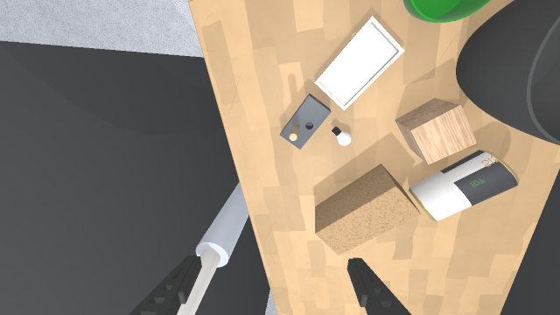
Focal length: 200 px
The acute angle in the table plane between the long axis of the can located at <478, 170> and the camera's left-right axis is 43 deg.
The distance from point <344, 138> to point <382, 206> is 12.3 cm.
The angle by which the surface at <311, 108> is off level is 0 deg.
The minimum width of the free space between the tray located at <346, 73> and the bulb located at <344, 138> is 2.8 cm.
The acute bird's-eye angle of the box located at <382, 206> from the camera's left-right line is 45 deg.
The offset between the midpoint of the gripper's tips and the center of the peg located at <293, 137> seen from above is 1.1 cm.
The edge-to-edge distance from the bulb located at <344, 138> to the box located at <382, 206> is 7.2 cm.
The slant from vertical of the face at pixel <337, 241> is 90 deg.
